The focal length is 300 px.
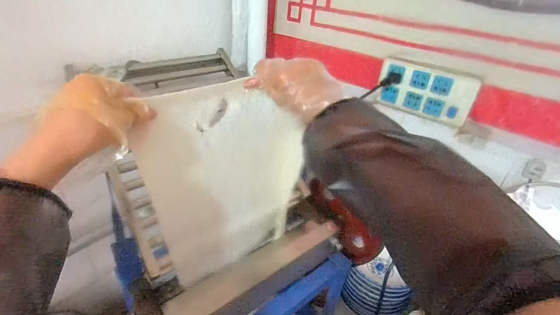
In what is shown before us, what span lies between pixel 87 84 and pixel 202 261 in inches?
12.27

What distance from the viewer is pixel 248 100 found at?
42.2 centimetres

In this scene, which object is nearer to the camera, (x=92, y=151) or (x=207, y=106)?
(x=92, y=151)

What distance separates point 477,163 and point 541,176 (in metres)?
0.096

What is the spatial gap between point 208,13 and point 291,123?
425 mm

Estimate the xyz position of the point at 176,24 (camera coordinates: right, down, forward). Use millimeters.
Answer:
(-234, -303, 671)

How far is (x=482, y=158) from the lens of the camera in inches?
22.55

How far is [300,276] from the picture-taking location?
0.549 metres

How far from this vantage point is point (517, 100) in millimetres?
522

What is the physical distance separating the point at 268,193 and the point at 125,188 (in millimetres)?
224

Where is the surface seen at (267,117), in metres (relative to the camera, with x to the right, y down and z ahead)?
(-0.018, -0.059, 0.439)

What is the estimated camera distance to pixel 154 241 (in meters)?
0.433

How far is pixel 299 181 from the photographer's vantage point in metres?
0.579

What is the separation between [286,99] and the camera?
377 millimetres

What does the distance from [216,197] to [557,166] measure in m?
0.579

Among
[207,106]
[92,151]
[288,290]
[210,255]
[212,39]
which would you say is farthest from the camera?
[212,39]

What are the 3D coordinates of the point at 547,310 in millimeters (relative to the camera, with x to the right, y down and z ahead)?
(166, 95, 184)

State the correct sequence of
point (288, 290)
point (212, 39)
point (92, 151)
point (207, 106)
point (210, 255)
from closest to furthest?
1. point (92, 151)
2. point (207, 106)
3. point (210, 255)
4. point (288, 290)
5. point (212, 39)

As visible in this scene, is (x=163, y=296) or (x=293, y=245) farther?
(x=293, y=245)

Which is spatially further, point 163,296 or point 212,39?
point 212,39

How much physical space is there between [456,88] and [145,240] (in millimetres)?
595

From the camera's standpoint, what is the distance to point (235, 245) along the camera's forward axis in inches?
19.89

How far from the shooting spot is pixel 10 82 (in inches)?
18.74
